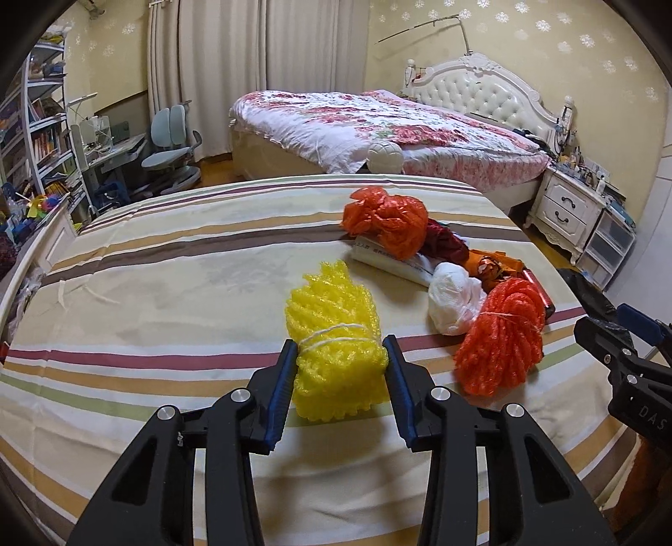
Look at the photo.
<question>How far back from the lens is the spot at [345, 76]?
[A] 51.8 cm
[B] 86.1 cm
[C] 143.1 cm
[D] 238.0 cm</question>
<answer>D</answer>
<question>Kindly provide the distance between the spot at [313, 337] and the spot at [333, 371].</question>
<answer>2.0 cm.</answer>
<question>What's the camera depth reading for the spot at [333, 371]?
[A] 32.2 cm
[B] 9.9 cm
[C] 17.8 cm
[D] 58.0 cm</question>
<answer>B</answer>
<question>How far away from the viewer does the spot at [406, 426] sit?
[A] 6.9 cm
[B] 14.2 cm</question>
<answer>A</answer>
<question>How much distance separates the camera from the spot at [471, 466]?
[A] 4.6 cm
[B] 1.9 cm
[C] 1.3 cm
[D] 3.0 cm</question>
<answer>A</answer>
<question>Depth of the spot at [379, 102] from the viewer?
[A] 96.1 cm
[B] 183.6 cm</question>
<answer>B</answer>
